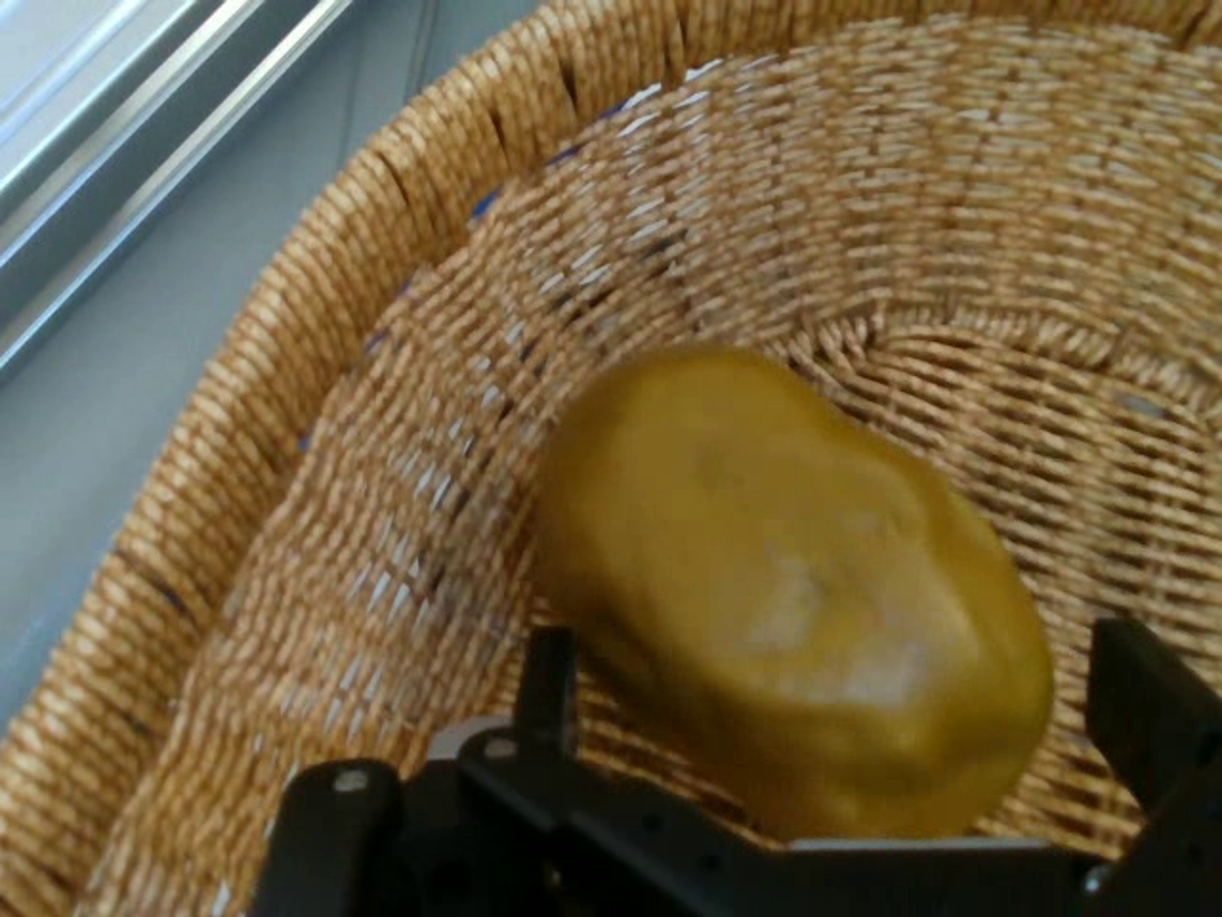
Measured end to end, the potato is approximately 0.09 metres.
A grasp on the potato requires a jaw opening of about 0.06 metres.
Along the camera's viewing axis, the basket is 0.20 metres out.
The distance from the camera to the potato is 0.17 metres.
